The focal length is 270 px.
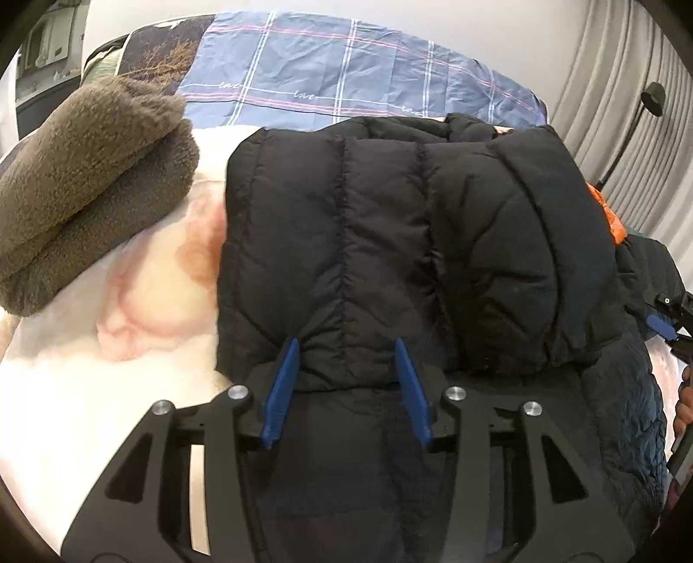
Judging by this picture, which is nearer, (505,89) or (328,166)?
(328,166)

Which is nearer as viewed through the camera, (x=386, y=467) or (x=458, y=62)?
(x=386, y=467)

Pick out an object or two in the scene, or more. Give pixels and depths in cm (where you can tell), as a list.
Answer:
- blue checked sheet (325, 74): 70.8 cm
- pale bed cover (108, 347)
- brown fleece (87, 186)

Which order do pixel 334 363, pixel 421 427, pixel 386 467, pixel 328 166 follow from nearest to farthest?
pixel 421 427 < pixel 386 467 < pixel 334 363 < pixel 328 166

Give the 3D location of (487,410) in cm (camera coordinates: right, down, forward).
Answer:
(4.4, 4.3, 6.8)

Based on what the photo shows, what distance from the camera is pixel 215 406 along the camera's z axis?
0.068 meters

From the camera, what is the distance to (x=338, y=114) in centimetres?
74.2

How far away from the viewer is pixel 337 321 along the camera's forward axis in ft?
0.420

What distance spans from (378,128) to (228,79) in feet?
2.570

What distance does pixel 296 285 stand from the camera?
0.423 ft

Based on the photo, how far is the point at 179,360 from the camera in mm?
120

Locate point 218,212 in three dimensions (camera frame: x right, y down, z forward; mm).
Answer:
(-115, -57, 215)

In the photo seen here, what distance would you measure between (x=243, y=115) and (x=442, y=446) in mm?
843

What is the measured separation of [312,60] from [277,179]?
871 millimetres

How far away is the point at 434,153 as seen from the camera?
145mm

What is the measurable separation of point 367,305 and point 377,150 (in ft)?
0.310

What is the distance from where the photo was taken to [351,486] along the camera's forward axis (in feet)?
0.286

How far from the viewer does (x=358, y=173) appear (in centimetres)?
14.6
